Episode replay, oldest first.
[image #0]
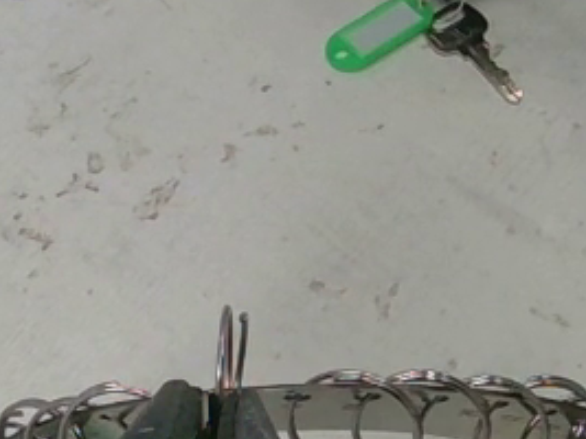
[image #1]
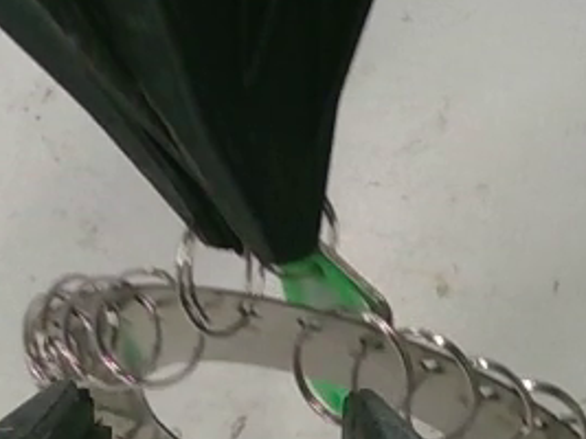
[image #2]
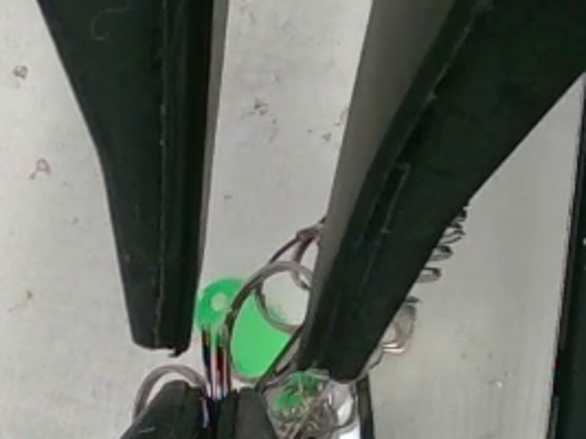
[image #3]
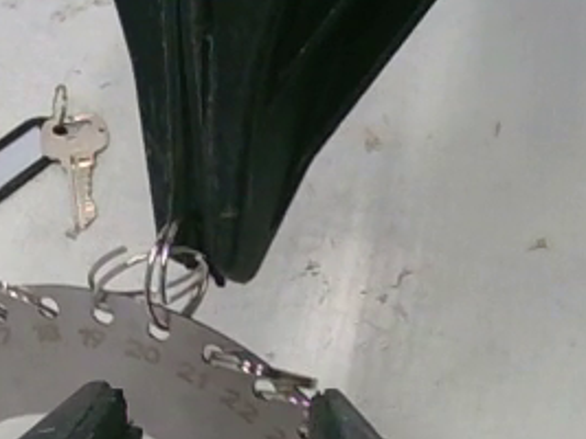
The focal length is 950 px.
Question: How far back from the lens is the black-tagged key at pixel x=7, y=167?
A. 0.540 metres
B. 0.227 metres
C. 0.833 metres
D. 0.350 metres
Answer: D

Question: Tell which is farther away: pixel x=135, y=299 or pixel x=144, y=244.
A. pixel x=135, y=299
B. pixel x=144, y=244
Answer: B

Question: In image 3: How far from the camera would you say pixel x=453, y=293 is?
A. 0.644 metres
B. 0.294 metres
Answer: B

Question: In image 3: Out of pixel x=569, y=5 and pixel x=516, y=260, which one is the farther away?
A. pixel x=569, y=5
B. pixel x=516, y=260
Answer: A

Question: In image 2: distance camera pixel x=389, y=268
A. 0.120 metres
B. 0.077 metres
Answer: A

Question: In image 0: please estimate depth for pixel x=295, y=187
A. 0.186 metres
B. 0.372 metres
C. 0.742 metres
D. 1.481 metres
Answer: B

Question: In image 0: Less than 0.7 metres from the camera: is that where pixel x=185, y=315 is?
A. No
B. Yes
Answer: B

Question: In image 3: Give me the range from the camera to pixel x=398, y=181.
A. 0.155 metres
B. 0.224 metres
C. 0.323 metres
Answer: C

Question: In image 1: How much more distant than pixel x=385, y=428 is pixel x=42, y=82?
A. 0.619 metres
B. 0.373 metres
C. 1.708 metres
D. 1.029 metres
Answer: B

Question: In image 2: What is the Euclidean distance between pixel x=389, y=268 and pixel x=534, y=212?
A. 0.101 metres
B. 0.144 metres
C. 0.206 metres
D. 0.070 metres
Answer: C

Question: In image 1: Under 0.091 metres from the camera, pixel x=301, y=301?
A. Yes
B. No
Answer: B

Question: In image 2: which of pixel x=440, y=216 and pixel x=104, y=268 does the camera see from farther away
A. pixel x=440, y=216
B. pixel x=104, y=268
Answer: B

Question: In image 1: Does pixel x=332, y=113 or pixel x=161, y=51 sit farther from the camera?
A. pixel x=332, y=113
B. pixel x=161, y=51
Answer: A

